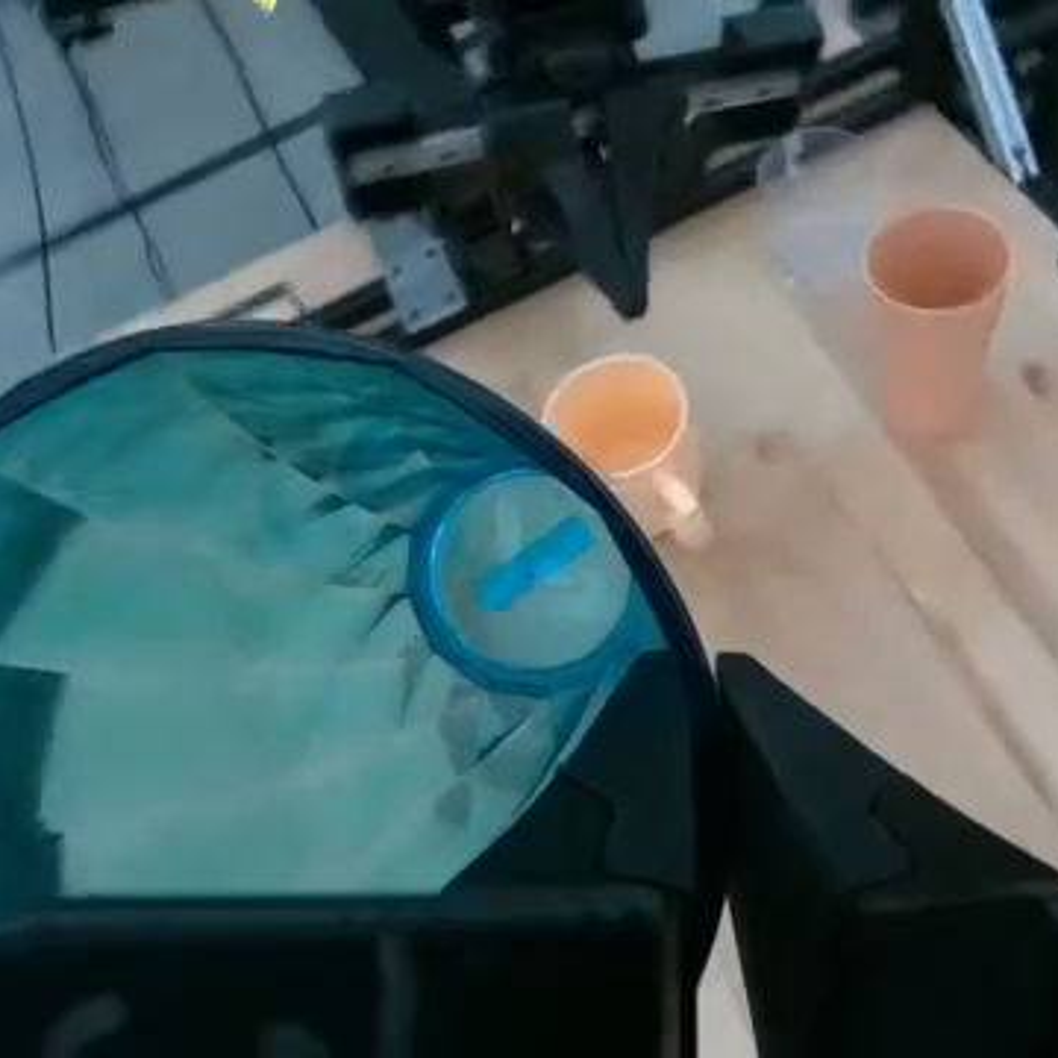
If a person has spotted the orange handled mug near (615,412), is looking leftward in the picture the right advice for finding the taller orange cup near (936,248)? no
Which side of the orange handled mug, left or right in the camera view, faces away from the taller orange cup? left
If the robot must leave behind whichever item appears nearer the top of the photo, which of the orange handled mug or the taller orange cup does it take? the orange handled mug
